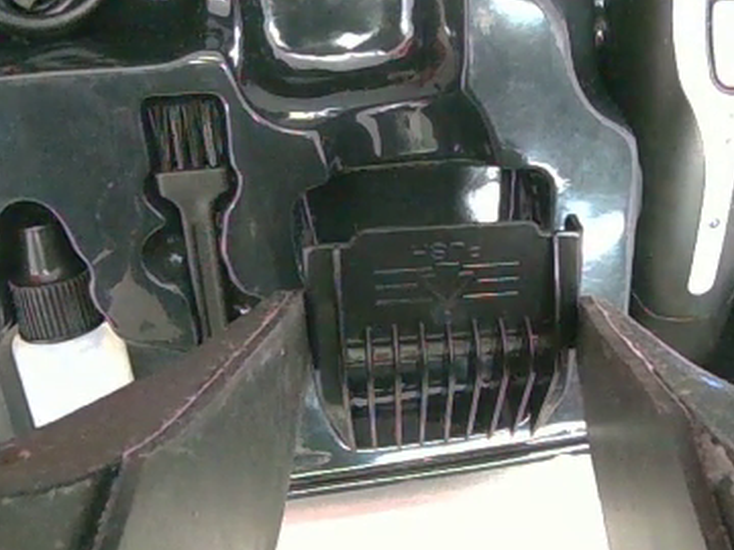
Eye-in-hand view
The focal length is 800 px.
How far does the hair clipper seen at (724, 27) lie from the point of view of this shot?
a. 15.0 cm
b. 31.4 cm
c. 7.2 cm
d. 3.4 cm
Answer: a
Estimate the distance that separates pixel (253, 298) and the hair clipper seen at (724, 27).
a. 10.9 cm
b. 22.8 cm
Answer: a
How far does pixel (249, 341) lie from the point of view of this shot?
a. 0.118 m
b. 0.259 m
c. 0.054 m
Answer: a
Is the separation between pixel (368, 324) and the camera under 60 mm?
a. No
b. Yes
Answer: a
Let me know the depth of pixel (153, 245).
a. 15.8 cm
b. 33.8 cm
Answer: a
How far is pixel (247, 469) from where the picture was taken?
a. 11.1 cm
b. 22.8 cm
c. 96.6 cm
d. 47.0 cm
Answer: a
